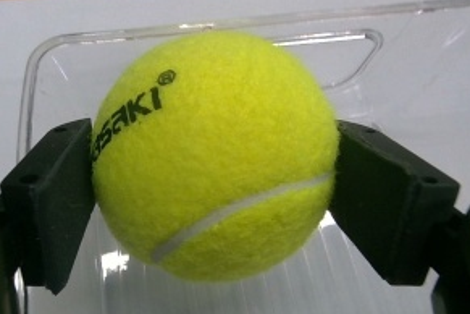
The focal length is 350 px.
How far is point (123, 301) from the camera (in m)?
0.145
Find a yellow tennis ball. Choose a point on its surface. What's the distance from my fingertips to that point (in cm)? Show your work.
Where the fingertips would meet: at (202, 159), depth: about 10.8 cm
Yellow tennis ball: at (212, 151), depth: about 6.3 cm
Ahead = object depth - fingertip depth = 6.3 - 10.8 = -4.5 cm
Right of the fingertips: about 0.0 cm
Down from the fingertips: about 0.0 cm
Total distance = sqrt(ahead^2 + right^2 + down^2) = sqrt((-4.5)^2 + 0.0^2 + 0.0^2) = 4.5 cm
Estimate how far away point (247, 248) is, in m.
0.070
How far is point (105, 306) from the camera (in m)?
0.144
